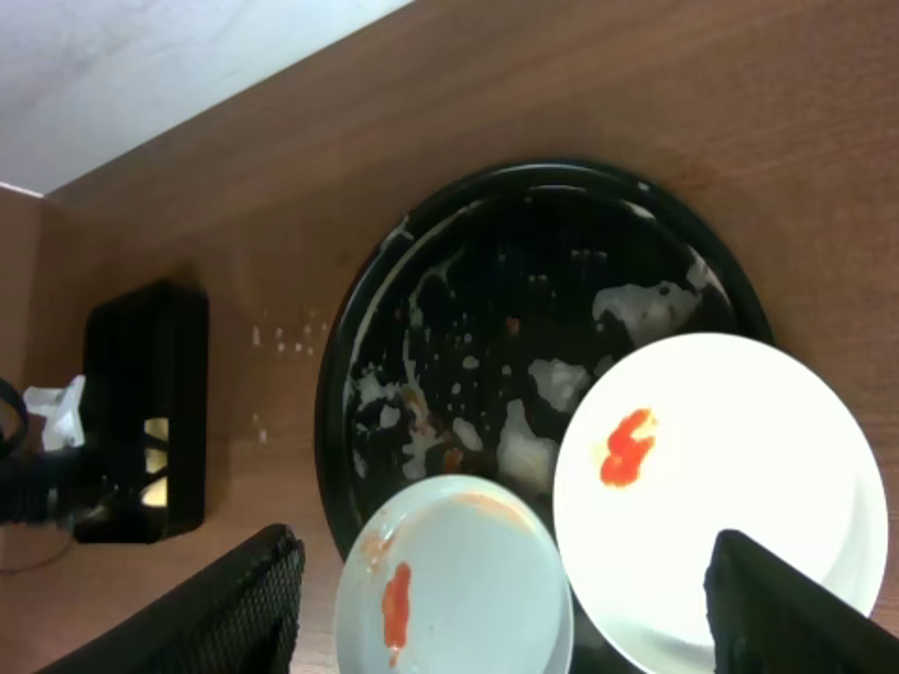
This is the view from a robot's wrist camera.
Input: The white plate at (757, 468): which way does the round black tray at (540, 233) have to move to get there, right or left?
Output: right
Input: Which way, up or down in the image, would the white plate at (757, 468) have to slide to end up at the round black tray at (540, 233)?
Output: up
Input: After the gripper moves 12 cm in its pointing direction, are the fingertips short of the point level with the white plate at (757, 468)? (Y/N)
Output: Y
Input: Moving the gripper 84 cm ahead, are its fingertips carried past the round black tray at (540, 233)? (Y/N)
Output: Y
